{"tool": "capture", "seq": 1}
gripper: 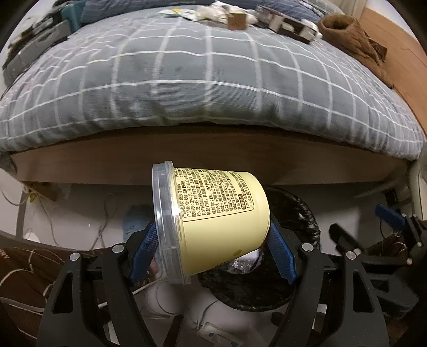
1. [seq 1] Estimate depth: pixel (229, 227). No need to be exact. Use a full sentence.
Relative to the camera, pixel (229, 227) sits at a depth of 84 millimeters.
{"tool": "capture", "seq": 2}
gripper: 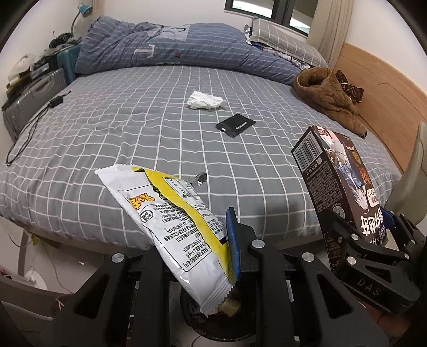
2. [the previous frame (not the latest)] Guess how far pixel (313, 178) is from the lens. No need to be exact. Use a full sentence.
The camera is separated from pixel (313, 178) by 335 millimeters.
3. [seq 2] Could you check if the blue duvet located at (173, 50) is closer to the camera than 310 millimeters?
No
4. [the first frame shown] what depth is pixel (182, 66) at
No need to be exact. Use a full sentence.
Pixel (182, 66) lies at roughly 125 millimeters from the camera.
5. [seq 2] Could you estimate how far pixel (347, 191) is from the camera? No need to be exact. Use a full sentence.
The depth at pixel (347, 191) is 104 millimeters.
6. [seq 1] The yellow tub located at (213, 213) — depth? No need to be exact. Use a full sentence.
From the lens, the yellow tub located at (213, 213) is about 82 millimeters away.
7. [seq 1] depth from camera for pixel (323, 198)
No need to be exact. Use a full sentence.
In camera coordinates, pixel (323, 198) has a depth of 620 millimeters.
